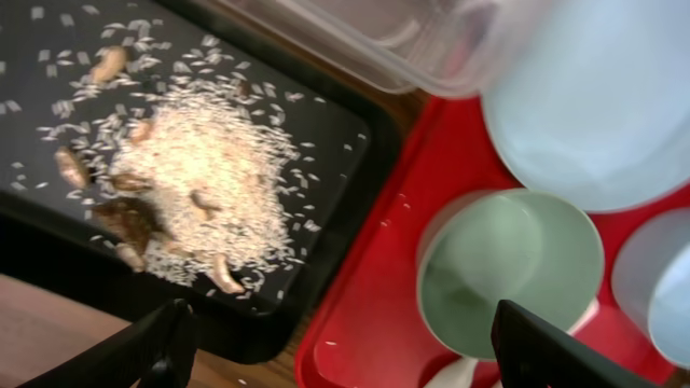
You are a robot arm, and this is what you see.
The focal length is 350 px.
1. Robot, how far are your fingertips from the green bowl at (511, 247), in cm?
roughly 20.6 cm
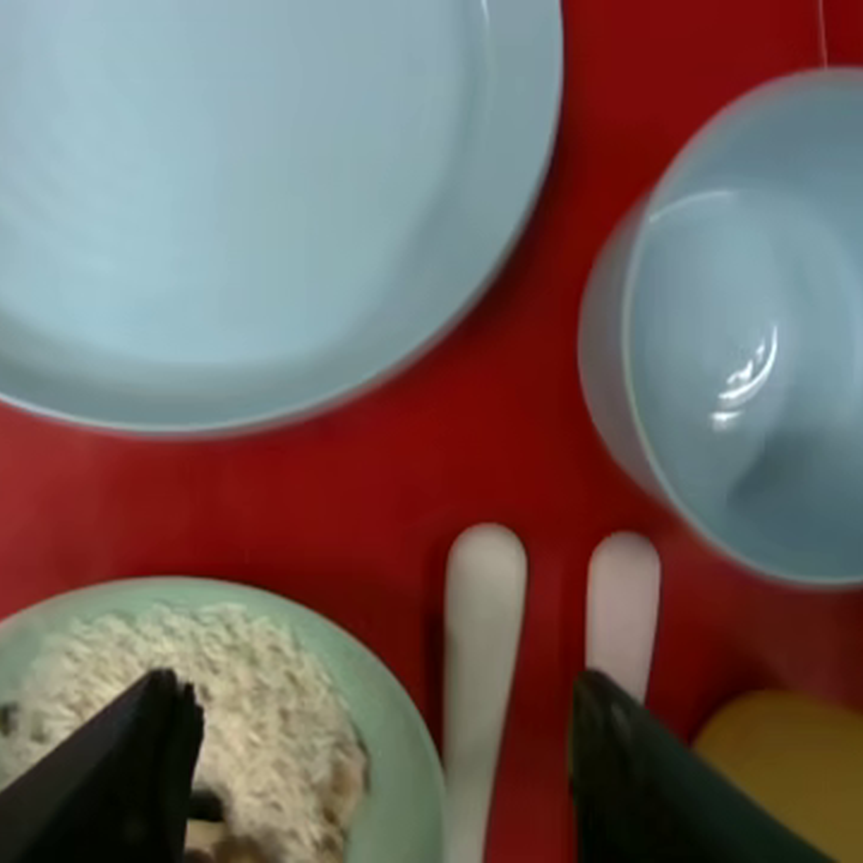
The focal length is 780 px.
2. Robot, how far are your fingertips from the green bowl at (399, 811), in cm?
roughly 10.5 cm
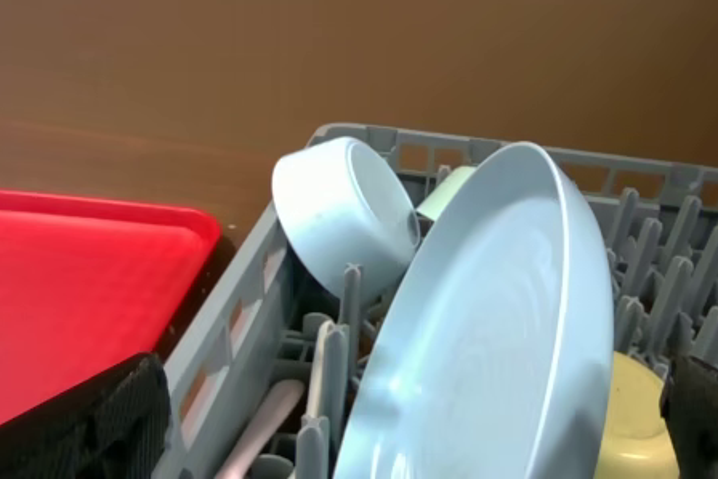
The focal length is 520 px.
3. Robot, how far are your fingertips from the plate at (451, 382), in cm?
roughly 15.0 cm
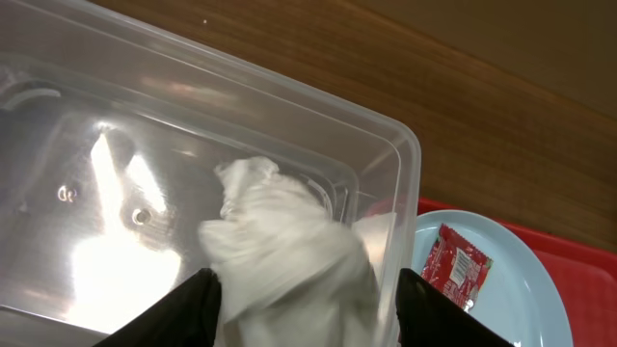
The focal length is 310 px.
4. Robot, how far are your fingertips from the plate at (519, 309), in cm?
roughly 26.6 cm
